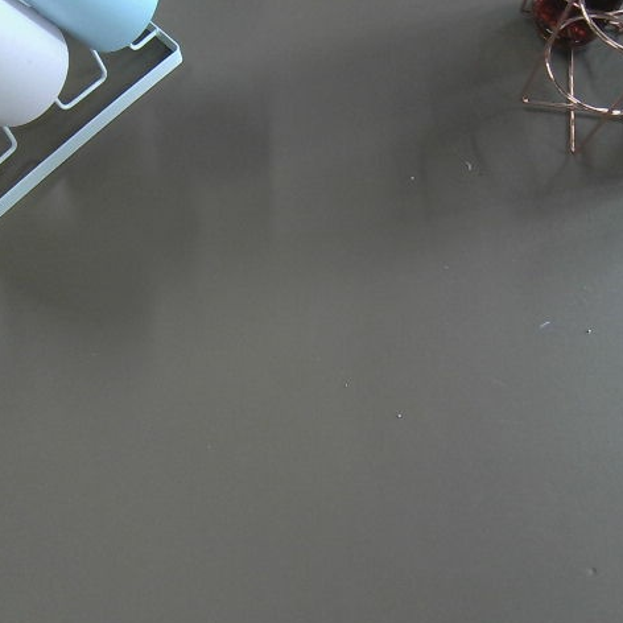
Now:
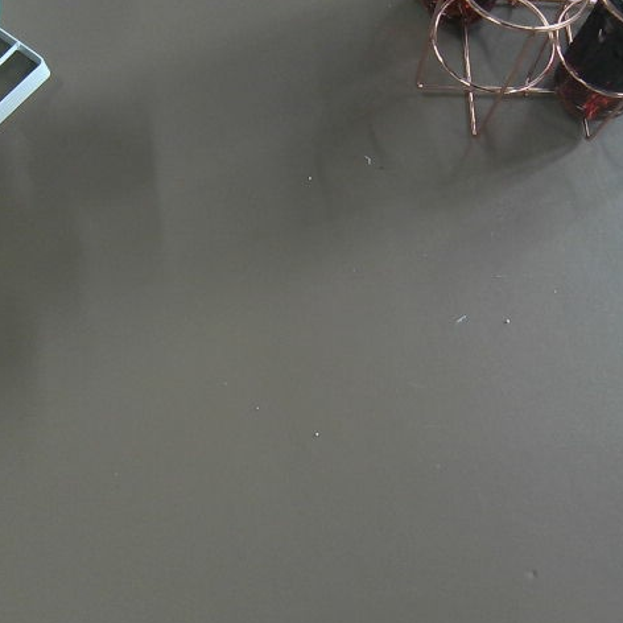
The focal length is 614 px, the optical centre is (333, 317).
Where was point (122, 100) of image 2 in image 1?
[245, 90]
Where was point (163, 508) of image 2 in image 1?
[253, 466]
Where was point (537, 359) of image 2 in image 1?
[615, 370]
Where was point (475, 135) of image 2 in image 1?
[573, 152]
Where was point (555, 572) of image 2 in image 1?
[613, 572]
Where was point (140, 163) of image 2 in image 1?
[257, 148]
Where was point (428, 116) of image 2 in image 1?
[529, 130]
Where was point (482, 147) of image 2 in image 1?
[578, 164]
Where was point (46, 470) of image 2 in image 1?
[152, 419]
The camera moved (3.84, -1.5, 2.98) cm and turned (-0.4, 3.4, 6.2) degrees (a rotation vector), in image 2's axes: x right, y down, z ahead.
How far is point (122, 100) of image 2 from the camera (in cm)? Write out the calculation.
Same point in image 1: (245, 90)
Lens distortion: small
With the camera's turn undone = (245, 90) rotated by (0.4, -3.4, -6.2) degrees = (183, 95)
Parallax in x = 183 - 122 = 61 px
Pixels from centre = 183 - 333 = -150 px
Depth = (focal length * move right - pixels from centre * move ahead) / parallax = (614 * 3.84 - (-150) * 2.98) / 61 = (2357.76 - (-447)) / 61 = 2804.76 / 61 = 46.0 cm
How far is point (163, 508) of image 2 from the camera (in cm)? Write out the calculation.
Same point in image 1: (253, 466)
Lens distortion: small
With the camera's turn undone = (253, 466) rotated by (0.4, -3.4, -6.2) degrees = (232, 473)
Parallax in x = 232 - 163 = 69 px
Pixels from centre = 232 - 333 = -101 px
Depth = (focal length * move right - pixels from centre * move ahead) / parallax = (614 * 3.84 - (-101) * 2.98) / 69 = (2357.76 - (-300.98)) / 69 = 2658.74 / 69 = 38.5 cm
